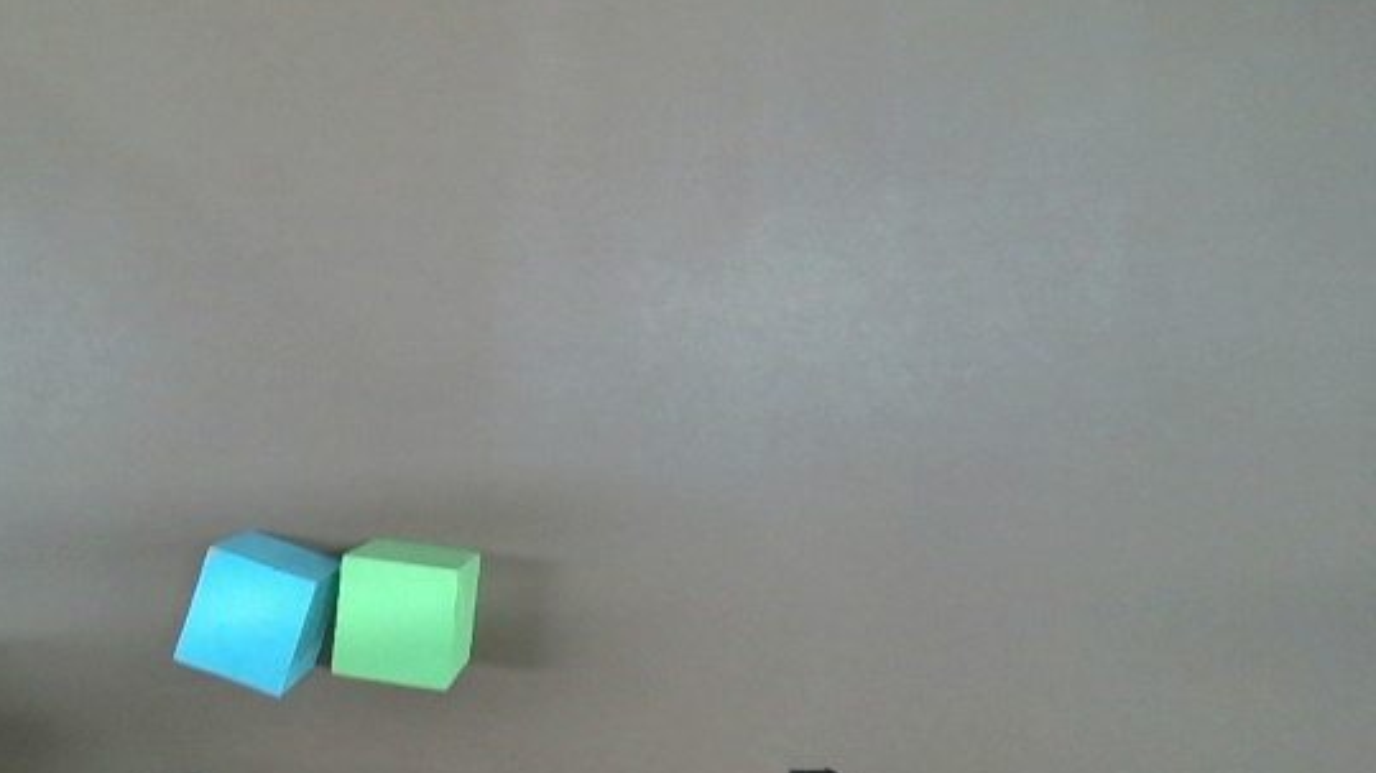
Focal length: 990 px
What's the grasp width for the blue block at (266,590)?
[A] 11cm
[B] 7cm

[B] 7cm

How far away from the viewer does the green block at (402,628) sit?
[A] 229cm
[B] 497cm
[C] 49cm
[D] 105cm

[C] 49cm

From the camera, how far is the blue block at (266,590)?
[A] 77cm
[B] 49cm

[B] 49cm

